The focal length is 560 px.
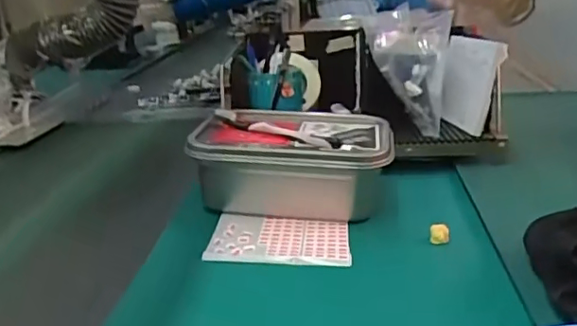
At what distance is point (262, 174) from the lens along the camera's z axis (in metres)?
0.636

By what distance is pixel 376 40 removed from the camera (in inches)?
34.62

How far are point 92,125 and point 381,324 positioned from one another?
763 millimetres

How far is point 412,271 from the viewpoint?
57.7 cm

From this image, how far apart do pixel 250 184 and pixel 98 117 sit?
23.11 inches

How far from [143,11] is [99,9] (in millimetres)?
929

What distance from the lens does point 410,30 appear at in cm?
91.1

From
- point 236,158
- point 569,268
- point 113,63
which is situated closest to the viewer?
point 569,268

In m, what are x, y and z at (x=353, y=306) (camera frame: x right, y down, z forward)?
(0.064, 0.142, 0.552)

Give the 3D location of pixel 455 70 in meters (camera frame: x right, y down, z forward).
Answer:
(0.253, -0.140, 0.844)

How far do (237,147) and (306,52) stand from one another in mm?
391

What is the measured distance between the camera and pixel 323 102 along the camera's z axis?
3.100 ft

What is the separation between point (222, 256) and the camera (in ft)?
1.897

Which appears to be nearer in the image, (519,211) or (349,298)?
(349,298)

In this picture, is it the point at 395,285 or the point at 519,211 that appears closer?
the point at 395,285

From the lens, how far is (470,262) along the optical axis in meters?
0.571

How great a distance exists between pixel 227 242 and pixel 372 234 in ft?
0.525

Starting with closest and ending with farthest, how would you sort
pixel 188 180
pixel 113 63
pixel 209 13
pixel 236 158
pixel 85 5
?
pixel 236 158 < pixel 188 180 < pixel 85 5 < pixel 113 63 < pixel 209 13

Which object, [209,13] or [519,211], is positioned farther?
[209,13]

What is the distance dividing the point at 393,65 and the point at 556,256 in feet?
1.671

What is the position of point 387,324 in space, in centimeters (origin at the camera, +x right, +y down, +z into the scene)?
(9.6, 15.7, 54.2)

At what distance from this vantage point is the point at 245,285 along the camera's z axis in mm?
547

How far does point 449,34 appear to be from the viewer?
2.991 ft
